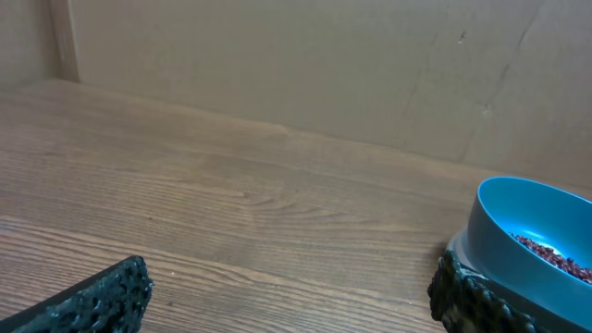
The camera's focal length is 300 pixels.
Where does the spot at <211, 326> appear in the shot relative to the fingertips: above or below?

below

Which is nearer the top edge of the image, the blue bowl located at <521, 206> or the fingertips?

the blue bowl located at <521, 206>

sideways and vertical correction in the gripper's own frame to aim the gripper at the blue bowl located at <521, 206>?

right: 26.8 cm, down: 12.6 cm

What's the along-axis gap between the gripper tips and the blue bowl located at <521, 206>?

22.8 cm

